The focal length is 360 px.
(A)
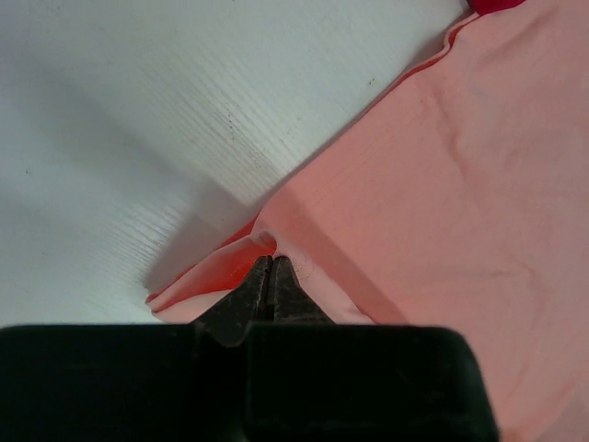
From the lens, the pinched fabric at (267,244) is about 19.3 centimeters away.
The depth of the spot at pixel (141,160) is 17.8 centimeters.
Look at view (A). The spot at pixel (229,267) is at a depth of 20.2 centimeters.
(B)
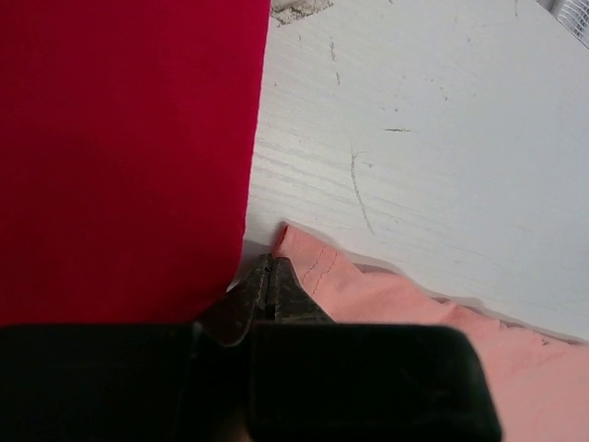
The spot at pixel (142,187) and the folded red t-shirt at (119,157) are 1.2 centimeters apart.
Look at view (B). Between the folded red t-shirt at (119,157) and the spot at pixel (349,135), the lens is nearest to the folded red t-shirt at (119,157).
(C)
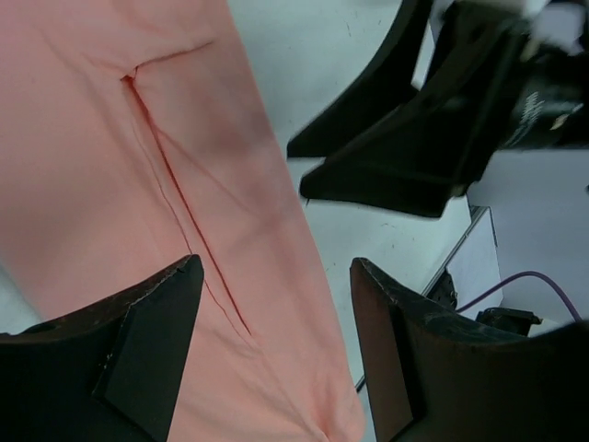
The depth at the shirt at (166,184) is 26.6 centimeters.
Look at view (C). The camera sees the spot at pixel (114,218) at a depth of 24.4 centimeters.
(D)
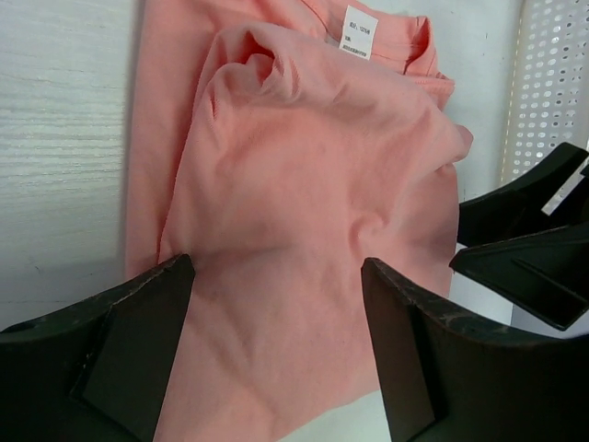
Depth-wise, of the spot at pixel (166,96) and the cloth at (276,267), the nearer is the spot at pixel (166,96).
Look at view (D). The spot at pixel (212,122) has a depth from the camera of 14.2 centimeters.
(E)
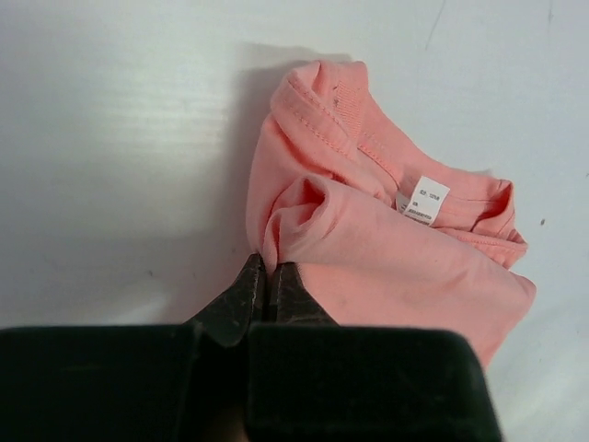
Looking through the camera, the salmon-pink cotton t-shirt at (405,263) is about 16.7 centimeters away.
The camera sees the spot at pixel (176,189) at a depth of 14.6 centimeters.
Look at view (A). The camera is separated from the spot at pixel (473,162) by 25.5 centimeters.
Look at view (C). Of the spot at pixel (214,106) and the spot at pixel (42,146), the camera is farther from the spot at pixel (214,106).
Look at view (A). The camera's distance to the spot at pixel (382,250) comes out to 25.5 centimeters.
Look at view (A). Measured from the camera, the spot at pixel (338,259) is 24.4 centimeters away.
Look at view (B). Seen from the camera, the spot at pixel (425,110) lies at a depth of 16.2 centimeters.
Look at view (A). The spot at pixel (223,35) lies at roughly 17.0 centimeters from the camera.
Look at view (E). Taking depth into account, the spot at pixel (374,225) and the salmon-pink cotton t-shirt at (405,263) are 3.1 centimeters apart.
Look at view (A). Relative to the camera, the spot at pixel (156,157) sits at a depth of 18.0 centimeters.
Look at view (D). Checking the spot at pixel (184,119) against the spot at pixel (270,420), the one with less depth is the spot at pixel (184,119).
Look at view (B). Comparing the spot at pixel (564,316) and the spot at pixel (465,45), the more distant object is the spot at pixel (564,316).
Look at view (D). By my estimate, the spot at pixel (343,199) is 19.6 centimeters from the camera.
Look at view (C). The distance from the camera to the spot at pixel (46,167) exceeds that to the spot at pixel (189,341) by 8.0 centimeters.
